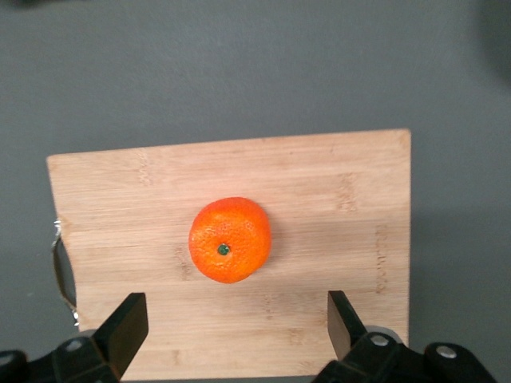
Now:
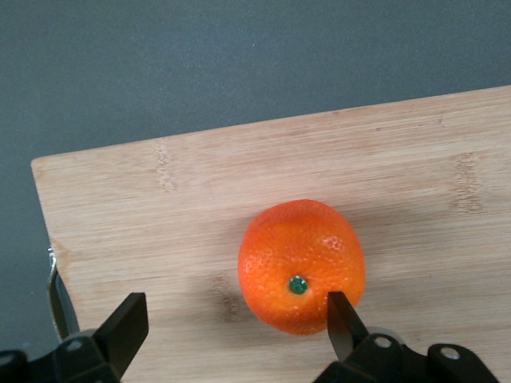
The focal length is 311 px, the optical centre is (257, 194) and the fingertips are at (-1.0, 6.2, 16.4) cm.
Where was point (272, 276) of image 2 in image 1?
[207, 243]
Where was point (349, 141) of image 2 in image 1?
[271, 159]
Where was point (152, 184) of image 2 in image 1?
[135, 180]
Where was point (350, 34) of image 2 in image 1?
[280, 85]
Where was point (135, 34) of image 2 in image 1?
[129, 72]
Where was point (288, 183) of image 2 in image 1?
[230, 185]
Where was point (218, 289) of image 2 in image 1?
[178, 256]
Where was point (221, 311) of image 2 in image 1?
[180, 272]
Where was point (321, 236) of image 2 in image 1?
[239, 220]
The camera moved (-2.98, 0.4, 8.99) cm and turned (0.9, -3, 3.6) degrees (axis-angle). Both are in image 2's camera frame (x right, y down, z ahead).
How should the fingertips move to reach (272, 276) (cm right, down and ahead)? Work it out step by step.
Same point in image 1: (207, 243)
Lens distortion: small
With the camera's turn undone = (207, 243) rotated by (-0.9, 3, -3.6) degrees = (227, 250)
Parallax in x = 227 - 272 = -45 px
Pixels from centre = 227 - 257 = -30 px
Depth = (focal length · move right - pixels from centre · move ahead) / parallax = (311 · (-2.98) - (-30) · 8.99) / (-45) = (-926.78 - (-269.7)) / (-45) = -657.08 / (-45) = 14.6 cm
Right of the camera = (x - centre x) · depth / focal length = (272 - 257) · 14.6 / 311 = 0.7 cm
Down from the camera = (y - centre y) · depth / focal length = (276 - 194) · 14.6 / 311 = 3.8 cm
Offset = (right, down, depth) - fingertips = (0.7, 3.8, 14.6) - (-1.0, 6.2, 16.4) = (1.7, -2.4, -1.8) cm
Is that point where the fingertips would close? no
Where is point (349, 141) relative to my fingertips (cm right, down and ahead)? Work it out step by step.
Same point in image 1: (271, 159)
Lens distortion: small
With the camera's turn undone = (271, 159) rotated by (-0.9, 3, -3.6) degrees = (285, 162)
Parallax in x = 285 - 349 = -64 px
Pixels from centre = 285 - 257 = 28 px
Depth = (focal length · move right - pixels from centre · move ahead) / parallax = (311 · (-2.98) - 28 · 8.99) / (-64) = (-926.78 - 251.72) / (-64) = -1178.5 / (-64) = 18.4 cm
Right of the camera = (x - centre x) · depth / focal length = (349 - 257) · 18.4 / 311 = 5.4 cm
Down from the camera = (y - centre y) · depth / focal length = (141 - 194) · 18.4 / 311 = -3.1 cm
Offset = (right, down, depth) - fingertips = (5.4, -3.1, 18.4) - (-1.0, 6.2, 16.4) = (6.4, -9.3, 2.0) cm
Is that point where the fingertips would close? no
